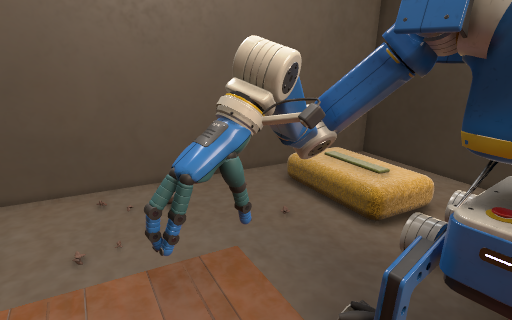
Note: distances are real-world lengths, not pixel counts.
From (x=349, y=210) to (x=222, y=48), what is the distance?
94.6 cm

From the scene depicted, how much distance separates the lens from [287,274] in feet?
2.94

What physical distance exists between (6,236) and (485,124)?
4.423 ft

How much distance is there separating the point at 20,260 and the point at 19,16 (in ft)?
2.77

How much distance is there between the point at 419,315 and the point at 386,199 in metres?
0.47

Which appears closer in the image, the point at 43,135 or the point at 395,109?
the point at 43,135

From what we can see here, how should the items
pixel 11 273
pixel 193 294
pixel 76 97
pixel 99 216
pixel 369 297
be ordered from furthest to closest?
pixel 76 97, pixel 99 216, pixel 11 273, pixel 369 297, pixel 193 294

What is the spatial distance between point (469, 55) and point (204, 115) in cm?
120.9

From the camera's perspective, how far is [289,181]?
1607 millimetres

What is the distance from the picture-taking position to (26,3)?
113.6 centimetres

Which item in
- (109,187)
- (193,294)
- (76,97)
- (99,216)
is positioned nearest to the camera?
(193,294)

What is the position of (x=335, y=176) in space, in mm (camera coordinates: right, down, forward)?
(331, 69, 1329)

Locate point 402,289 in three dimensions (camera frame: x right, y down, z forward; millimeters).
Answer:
(241, 213, 524)

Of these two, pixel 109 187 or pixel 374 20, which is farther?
pixel 374 20

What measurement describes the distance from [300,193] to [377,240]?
1.472 ft

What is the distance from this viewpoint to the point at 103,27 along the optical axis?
1.27 meters

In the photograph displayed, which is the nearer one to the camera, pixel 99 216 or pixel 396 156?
pixel 99 216

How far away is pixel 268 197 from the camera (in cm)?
140.9

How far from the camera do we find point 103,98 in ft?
4.38

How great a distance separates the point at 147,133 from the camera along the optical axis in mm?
1462

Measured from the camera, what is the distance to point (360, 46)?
1.95 meters

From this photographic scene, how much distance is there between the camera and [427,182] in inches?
50.48

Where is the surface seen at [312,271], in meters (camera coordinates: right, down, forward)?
(0.162, 0.319, 0.913)
